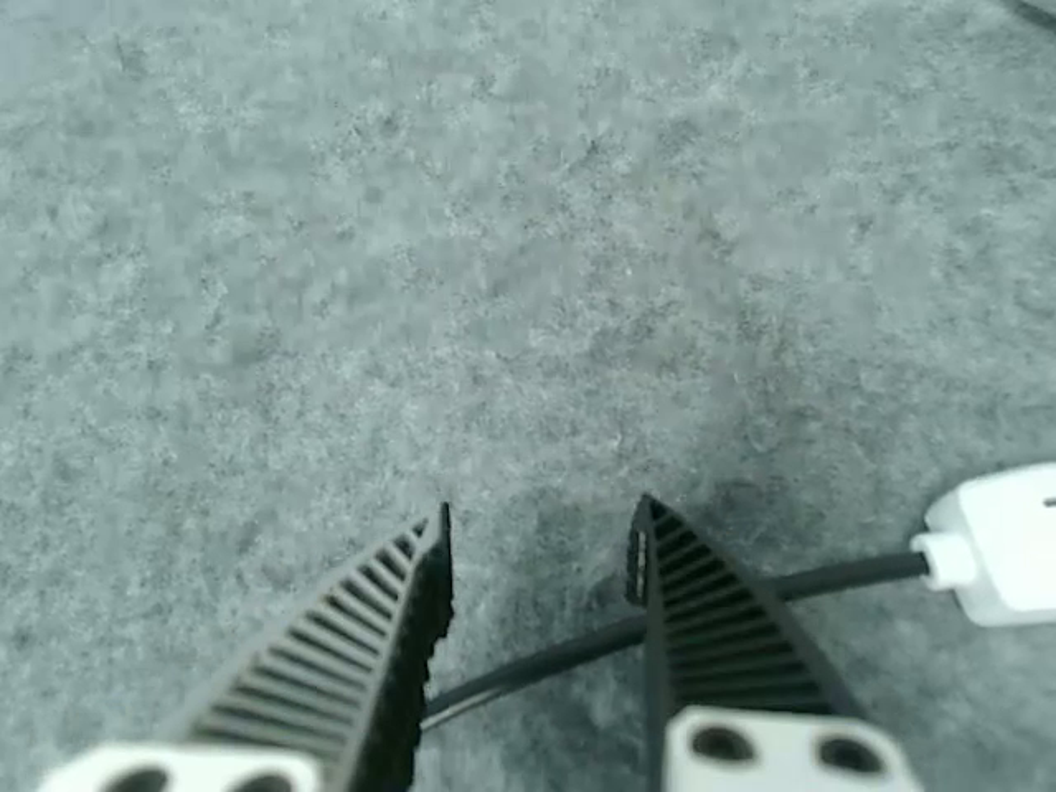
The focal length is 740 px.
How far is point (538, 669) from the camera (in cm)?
16.2
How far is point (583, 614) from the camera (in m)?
0.171
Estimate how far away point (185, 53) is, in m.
0.278
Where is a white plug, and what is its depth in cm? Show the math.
Position in the image: (987, 548)
Edges: (983, 477), (983, 624)
Apparent size = 624 - 477 = 147 px
Real size ≈ 3.0 cm
Distance from the camera = focal length * real size / apparent size = 740 * 3.0 / 147 = 15.1 cm
